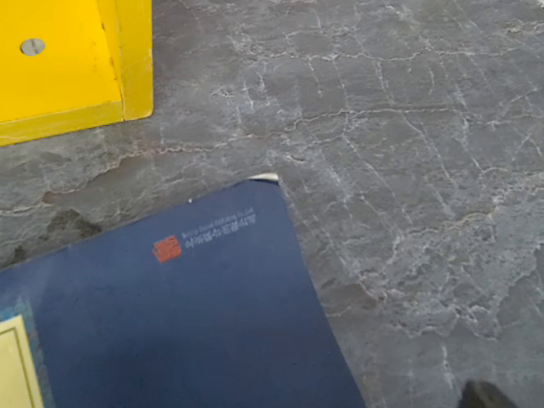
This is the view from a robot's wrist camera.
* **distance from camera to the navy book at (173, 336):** 6.2 inches
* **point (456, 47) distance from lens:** 10.6 inches
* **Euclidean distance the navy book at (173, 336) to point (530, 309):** 4.8 inches
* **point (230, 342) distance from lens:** 6.4 inches
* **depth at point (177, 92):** 9.0 inches
